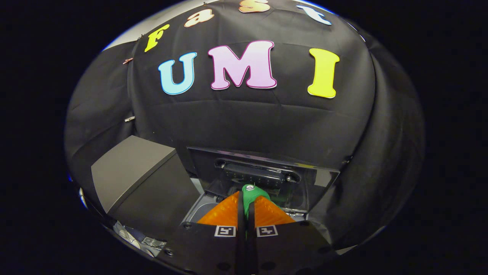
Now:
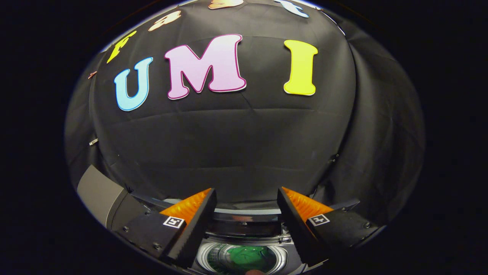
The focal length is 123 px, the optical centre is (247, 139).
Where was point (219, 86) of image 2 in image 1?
[254, 83]
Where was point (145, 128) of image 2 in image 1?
[186, 112]
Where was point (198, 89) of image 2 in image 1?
[237, 84]
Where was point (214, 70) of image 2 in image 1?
[251, 70]
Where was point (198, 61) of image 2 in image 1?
[238, 61]
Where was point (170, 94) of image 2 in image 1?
[213, 85]
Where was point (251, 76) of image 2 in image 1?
[281, 77]
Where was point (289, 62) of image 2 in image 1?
[313, 68]
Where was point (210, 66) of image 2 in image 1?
[248, 66]
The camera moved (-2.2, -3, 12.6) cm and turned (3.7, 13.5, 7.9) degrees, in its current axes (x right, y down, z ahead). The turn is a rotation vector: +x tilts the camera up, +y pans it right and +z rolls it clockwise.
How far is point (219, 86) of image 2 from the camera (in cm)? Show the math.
Same point in image 1: (254, 83)
Lens distortion: too large to triangulate
Depth by eye ≈ 48.2 cm
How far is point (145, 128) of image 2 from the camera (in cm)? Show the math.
Same point in image 1: (186, 112)
Lens distortion: too large to triangulate
Depth by eye ≈ 54.0 cm
